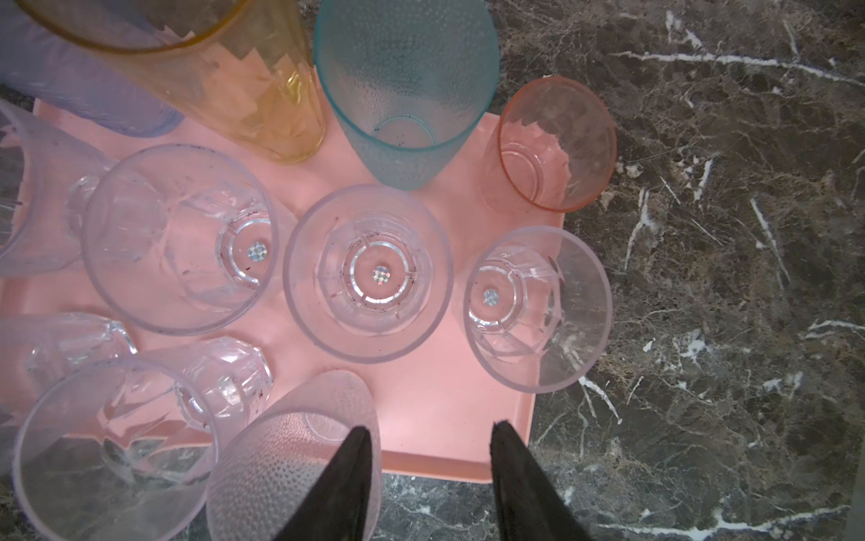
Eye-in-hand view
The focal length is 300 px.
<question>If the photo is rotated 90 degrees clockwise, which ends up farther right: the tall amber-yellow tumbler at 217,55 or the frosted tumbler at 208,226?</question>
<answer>The tall amber-yellow tumbler.</answer>
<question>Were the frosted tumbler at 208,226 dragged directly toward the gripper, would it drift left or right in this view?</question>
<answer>Right.</answer>
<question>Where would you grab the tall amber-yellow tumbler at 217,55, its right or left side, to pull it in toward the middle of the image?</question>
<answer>Right.</answer>
